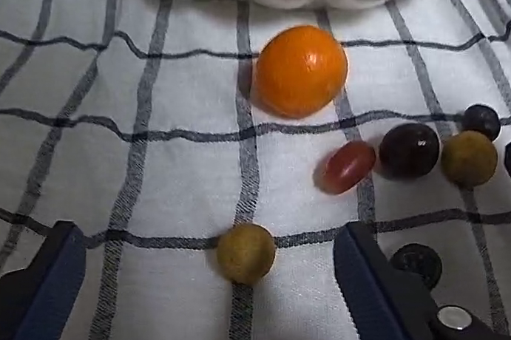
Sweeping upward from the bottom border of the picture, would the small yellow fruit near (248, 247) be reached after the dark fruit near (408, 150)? no
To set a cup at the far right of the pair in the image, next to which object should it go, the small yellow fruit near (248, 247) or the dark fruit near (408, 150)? the dark fruit
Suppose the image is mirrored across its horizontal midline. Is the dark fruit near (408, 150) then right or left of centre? right
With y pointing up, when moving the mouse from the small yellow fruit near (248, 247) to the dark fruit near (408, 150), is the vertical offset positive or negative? positive
